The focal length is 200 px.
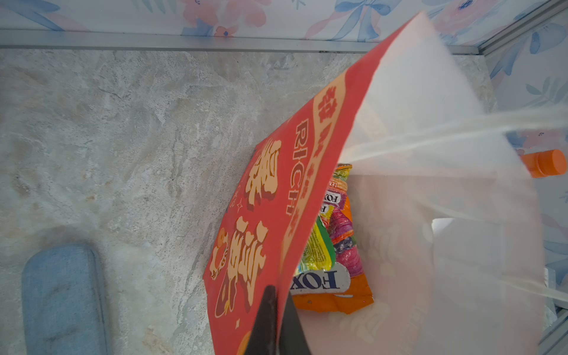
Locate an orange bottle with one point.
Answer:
[545, 163]

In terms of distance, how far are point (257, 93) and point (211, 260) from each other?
265 mm

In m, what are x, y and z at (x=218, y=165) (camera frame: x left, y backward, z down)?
(0.097, -0.318, -0.025)

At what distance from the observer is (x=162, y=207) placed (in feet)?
0.942

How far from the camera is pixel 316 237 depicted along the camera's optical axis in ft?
0.600

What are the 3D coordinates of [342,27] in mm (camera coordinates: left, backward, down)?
(-130, -412, -299)

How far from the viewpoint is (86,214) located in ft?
0.853

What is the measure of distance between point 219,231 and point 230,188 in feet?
0.222

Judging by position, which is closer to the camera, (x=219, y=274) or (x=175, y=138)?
(x=219, y=274)

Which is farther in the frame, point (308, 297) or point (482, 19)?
point (482, 19)

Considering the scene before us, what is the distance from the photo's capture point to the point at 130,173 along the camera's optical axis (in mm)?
280

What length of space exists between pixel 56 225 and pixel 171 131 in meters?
0.177

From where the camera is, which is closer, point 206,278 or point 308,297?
point 308,297

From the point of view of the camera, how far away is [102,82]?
0.284 meters

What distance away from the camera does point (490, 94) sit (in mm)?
560

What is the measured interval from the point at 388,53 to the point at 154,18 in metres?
0.376

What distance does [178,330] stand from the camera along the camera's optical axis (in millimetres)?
274

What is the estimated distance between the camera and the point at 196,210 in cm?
30.0
